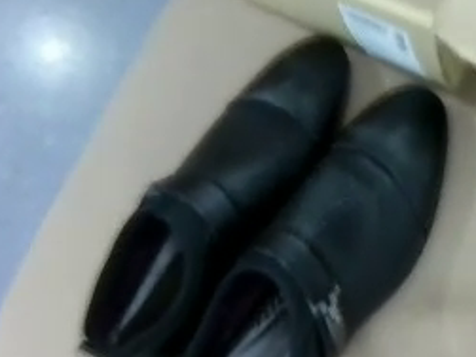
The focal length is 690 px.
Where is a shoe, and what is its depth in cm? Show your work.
Location: (346, 242)
Edges: (267, 227), (372, 312)
Size in the image = √((372 − 267)² + (312 − 227)²) = 135 px
Real size ≈ 8.7 cm
Depth = focal length × real size / size in the image = 690 × 8.7 / 135 = 44.5 cm
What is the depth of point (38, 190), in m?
1.66
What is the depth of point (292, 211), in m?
0.43
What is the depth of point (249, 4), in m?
0.56
